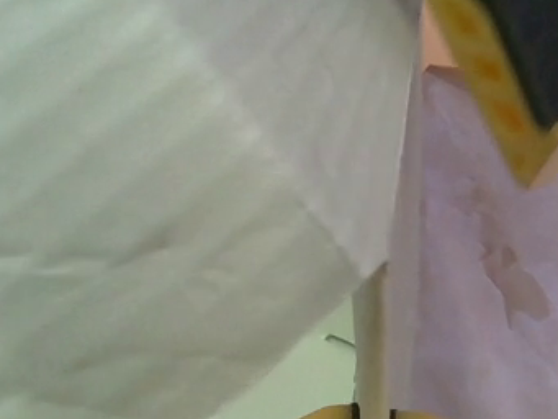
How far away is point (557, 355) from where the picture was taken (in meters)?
0.264

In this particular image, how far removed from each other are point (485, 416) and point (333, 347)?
6.5 cm

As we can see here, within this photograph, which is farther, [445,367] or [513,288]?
[513,288]

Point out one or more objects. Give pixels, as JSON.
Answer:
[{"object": "box", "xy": [128, 184]}]

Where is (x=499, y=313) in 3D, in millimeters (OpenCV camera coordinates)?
(97, 46, 272)

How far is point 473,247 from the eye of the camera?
29.3cm

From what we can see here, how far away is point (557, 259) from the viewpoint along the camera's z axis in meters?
0.301

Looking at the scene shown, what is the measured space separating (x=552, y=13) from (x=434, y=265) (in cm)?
19.6

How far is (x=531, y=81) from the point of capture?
10.0 centimetres

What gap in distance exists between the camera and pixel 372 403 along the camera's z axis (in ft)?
0.224

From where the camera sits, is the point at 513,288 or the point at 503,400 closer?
the point at 503,400

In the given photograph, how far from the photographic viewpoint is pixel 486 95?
0.119m

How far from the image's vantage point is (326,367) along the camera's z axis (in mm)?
239

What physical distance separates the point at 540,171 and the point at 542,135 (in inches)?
0.58

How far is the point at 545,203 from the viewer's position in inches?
12.77

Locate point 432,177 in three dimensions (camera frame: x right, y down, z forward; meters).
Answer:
(0.077, -0.016, 0.316)
